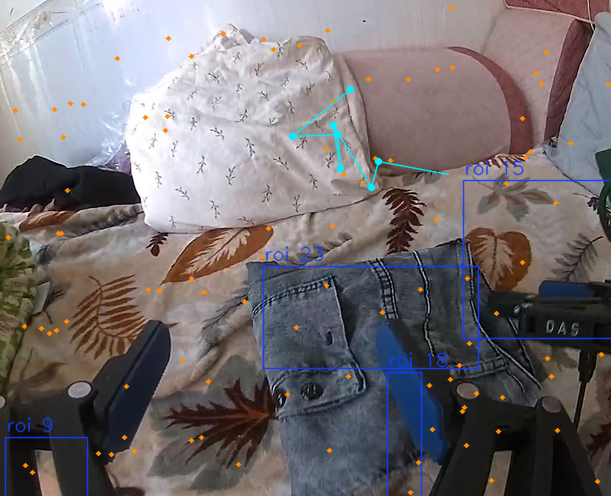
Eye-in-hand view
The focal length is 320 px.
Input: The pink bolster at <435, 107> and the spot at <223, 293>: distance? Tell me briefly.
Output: Estimated: 488 millimeters.
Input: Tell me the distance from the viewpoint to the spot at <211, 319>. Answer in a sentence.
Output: It's roughly 334 millimeters from the lens.
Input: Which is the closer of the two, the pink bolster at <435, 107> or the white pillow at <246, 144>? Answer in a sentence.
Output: That would be the white pillow.
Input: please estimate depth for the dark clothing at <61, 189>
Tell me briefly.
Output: Roughly 482 millimeters.
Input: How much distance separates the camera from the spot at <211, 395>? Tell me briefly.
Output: Somewhere near 262 millimeters.
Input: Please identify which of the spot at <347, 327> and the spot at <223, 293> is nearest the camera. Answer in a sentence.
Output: The spot at <347, 327> is closer to the camera.
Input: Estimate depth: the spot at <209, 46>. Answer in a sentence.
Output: It's roughly 578 millimeters from the lens.
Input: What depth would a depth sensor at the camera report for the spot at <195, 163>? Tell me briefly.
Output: Depth: 434 millimeters.
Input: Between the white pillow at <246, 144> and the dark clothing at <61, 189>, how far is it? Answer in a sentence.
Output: It comes to 387 millimeters.
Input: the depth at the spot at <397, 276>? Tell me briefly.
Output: 266 millimeters.
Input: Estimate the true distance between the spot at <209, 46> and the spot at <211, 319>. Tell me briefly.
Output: Around 578 millimeters.
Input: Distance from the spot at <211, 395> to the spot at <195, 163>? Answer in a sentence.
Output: They're about 317 millimeters apart.
